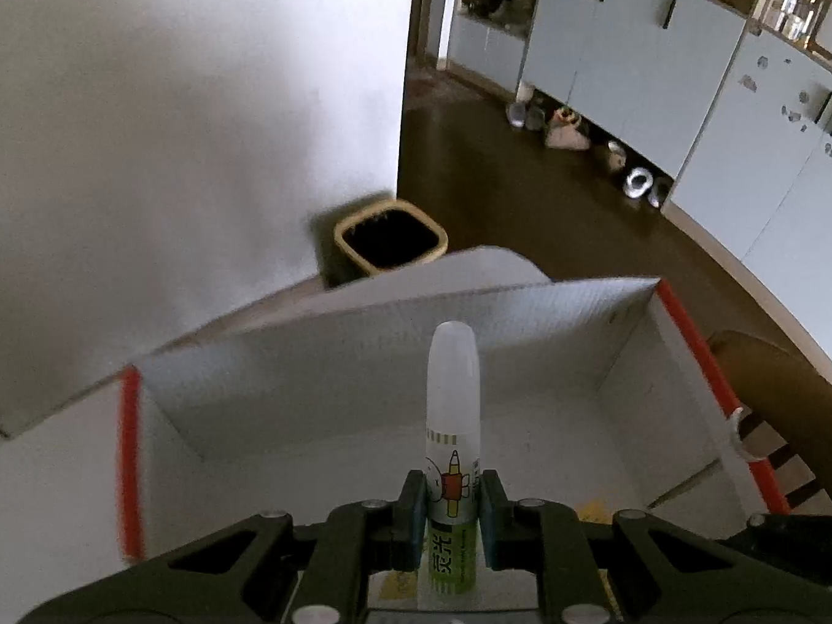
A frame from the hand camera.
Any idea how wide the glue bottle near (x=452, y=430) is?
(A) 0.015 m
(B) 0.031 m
A
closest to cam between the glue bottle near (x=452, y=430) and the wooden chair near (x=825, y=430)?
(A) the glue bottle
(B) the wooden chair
A
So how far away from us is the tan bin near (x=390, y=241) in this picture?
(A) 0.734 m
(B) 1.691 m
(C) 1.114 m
C
